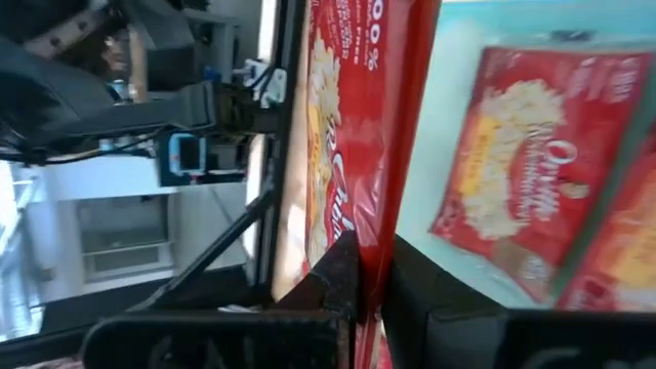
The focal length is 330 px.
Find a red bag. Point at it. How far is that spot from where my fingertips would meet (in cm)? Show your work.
Where the fingertips would meet: at (361, 243), depth ≈ 10.9 cm
Red bag: at (555, 97), depth ≈ 20.7 cm
Forward = object depth - fingertip depth = 20.7 - 10.9 = 9.8 cm
Right of the fingertips ≈ 13.2 cm
Down from the fingertips ≈ -7.5 cm
Total distance = √(forward² + right² + down²) = √(9.8² + 13.2² + (-7.5)²) = 18.1 cm
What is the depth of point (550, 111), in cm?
21.0
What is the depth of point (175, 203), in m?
5.451
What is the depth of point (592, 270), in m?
0.187
